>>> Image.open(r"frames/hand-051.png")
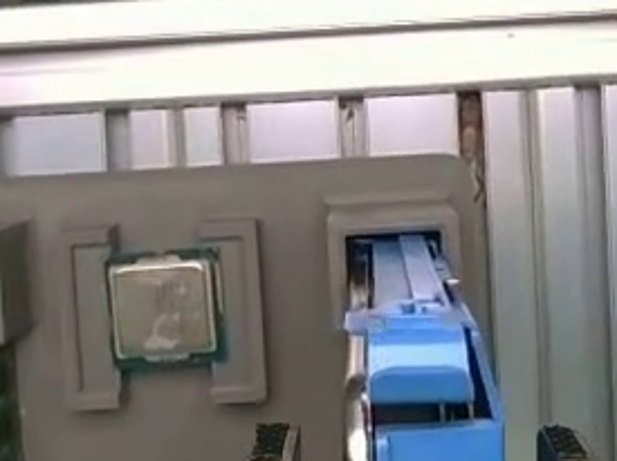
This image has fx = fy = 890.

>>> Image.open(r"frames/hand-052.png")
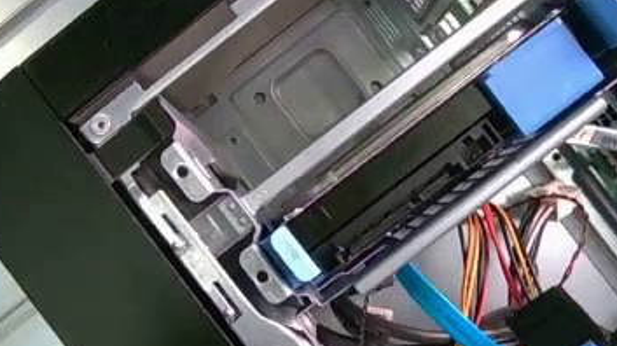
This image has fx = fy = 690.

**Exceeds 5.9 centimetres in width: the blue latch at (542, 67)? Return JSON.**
{"value": false}

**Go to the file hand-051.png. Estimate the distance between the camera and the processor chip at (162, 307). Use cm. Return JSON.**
{"value_cm": 28.2}

